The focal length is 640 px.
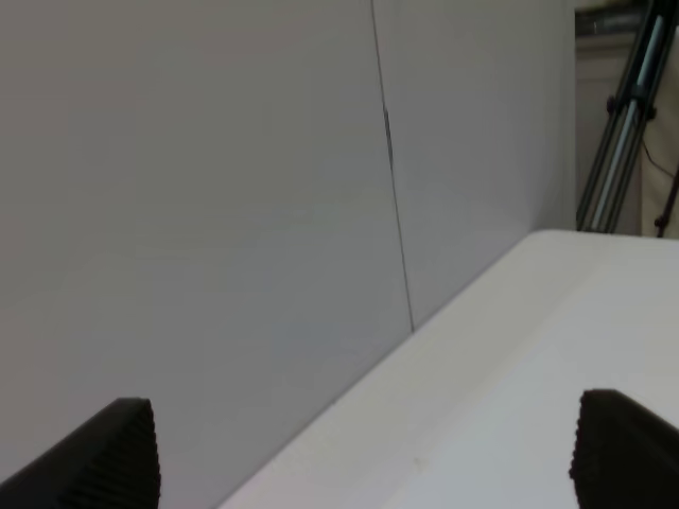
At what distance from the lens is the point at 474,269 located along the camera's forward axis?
701 mm

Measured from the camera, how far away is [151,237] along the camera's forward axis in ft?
1.271

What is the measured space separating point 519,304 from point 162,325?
0.364 metres

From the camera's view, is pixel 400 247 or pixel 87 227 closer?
pixel 87 227

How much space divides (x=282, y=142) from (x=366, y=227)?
119 mm

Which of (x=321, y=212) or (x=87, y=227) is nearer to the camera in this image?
(x=87, y=227)

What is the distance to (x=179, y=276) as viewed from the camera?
0.405 m

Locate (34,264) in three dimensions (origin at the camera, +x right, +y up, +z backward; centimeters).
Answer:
(-16.1, -0.3, -33.7)

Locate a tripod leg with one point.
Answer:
(629, 118)

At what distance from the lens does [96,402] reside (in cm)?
37.0

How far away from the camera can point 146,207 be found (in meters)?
0.384

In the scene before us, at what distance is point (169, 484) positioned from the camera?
1.345ft

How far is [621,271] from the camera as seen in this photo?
66.1 centimetres

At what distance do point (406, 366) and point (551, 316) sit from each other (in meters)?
0.150

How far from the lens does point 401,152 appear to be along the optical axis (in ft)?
1.905

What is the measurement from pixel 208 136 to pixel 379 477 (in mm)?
247

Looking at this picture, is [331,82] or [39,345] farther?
[331,82]

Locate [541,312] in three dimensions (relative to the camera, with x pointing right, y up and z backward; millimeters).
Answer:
(184, -51, -606)
